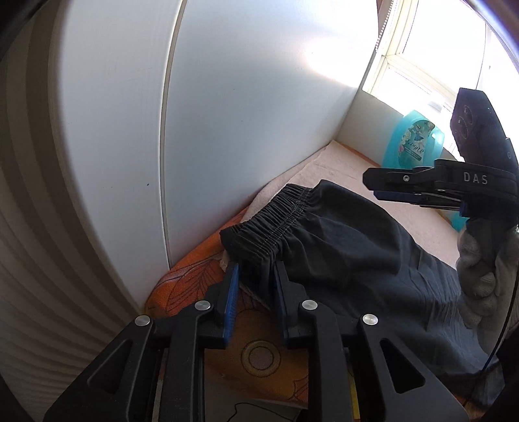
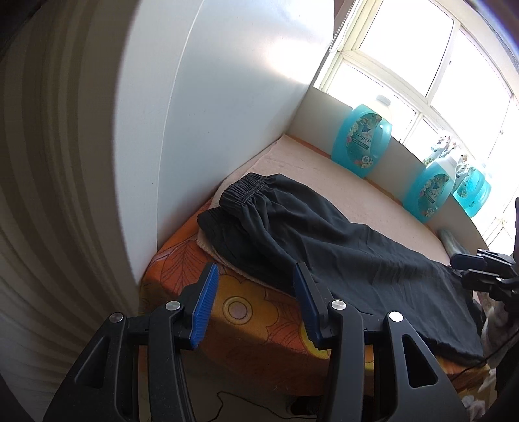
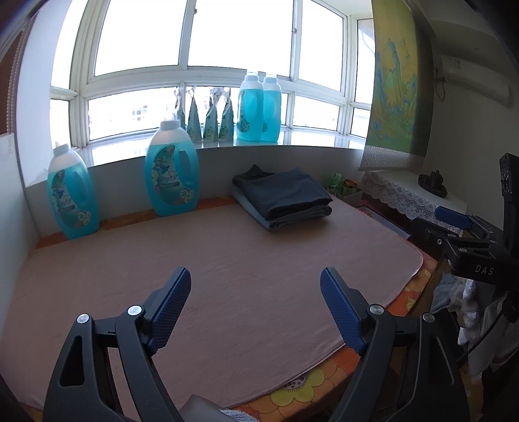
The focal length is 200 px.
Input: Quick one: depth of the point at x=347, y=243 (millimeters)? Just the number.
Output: 501
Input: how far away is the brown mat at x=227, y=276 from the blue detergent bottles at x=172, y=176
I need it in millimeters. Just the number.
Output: 329
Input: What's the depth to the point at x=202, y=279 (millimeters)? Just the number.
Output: 364
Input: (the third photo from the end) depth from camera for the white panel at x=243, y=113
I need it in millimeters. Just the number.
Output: 117
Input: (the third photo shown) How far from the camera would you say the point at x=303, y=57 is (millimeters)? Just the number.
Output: 1303
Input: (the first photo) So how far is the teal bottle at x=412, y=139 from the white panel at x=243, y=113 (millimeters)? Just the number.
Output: 519
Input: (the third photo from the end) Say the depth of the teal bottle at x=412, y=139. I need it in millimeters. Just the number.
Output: 382
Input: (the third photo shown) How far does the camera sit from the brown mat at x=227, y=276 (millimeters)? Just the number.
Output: 377
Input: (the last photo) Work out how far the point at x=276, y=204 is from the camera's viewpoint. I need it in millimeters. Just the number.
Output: 508
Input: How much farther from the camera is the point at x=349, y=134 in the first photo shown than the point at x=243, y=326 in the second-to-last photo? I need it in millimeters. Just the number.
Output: 403
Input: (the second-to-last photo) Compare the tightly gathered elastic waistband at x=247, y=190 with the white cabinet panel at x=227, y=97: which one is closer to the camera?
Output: white cabinet panel
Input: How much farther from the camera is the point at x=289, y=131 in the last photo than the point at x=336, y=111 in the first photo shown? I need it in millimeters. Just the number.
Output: 916
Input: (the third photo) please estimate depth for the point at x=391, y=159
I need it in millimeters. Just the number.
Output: 1124
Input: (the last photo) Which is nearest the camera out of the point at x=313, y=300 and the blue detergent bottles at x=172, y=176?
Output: point at x=313, y=300
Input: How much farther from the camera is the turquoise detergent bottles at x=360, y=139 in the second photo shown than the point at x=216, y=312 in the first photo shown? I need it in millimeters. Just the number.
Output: 438
